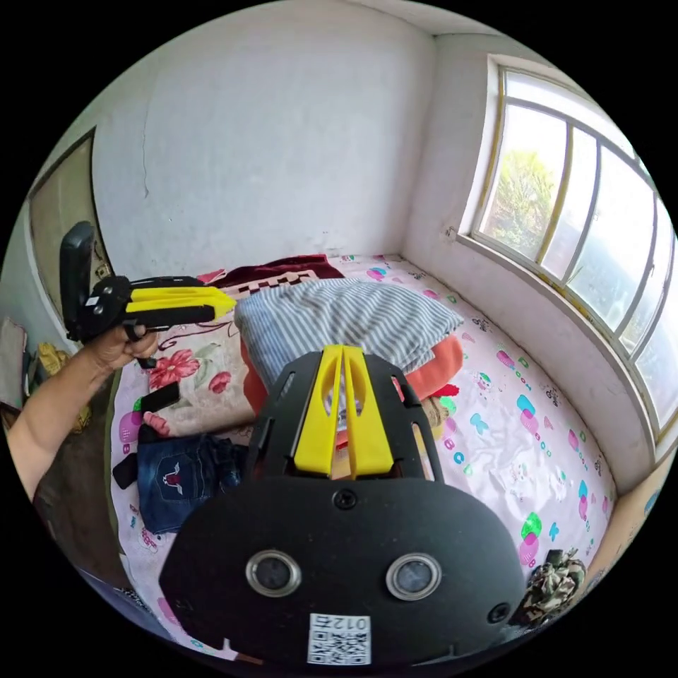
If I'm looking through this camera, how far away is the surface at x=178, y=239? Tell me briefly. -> Roughly 983 mm.
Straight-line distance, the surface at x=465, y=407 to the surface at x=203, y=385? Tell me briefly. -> Roughly 1119 mm in a straight line.
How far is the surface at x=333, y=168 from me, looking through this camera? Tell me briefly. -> I'd estimate 1126 mm.
